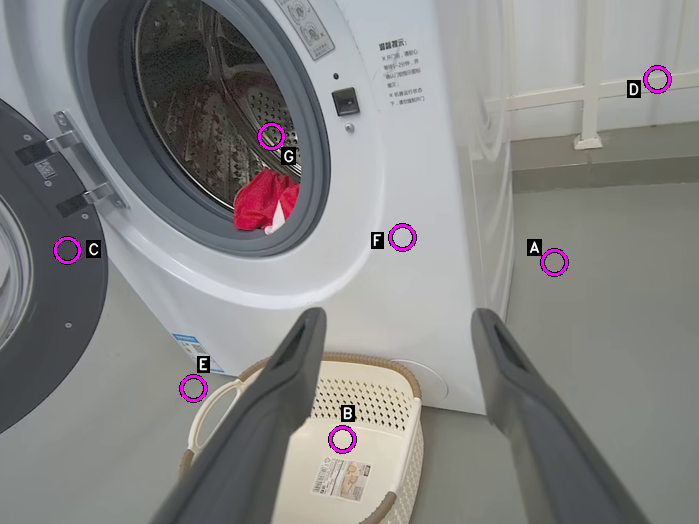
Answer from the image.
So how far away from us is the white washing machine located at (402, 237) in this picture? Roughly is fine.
365 mm
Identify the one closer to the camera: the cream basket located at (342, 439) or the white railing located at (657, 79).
the cream basket
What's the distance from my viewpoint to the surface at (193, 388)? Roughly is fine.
770 mm
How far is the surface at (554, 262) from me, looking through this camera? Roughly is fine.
725 mm
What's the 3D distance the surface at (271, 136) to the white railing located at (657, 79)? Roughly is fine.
936 mm
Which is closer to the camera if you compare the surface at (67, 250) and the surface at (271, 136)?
the surface at (67, 250)
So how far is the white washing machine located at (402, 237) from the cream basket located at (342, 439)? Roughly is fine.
352 mm
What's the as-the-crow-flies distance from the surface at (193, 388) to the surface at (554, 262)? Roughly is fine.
781 mm
